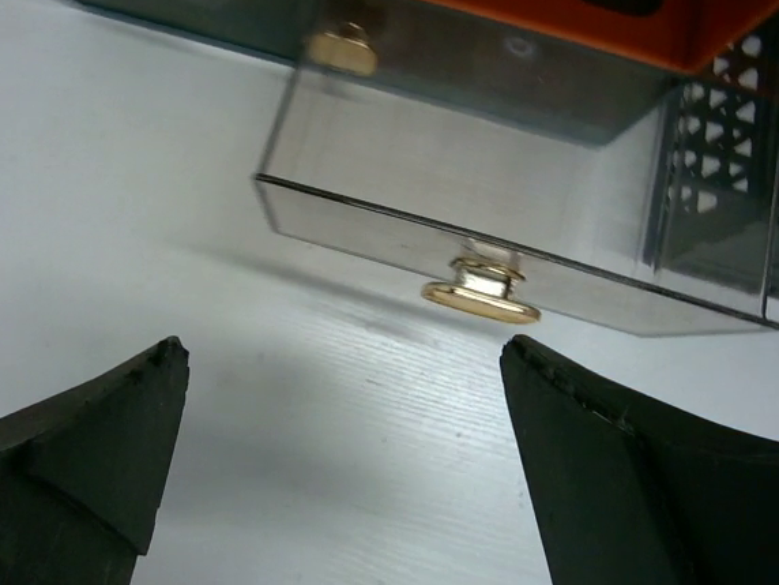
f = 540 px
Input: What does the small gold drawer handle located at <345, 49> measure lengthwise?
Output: It's about 1.3 in long.
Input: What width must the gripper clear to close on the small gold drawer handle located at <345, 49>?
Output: About 0.9 in, judging by the image.
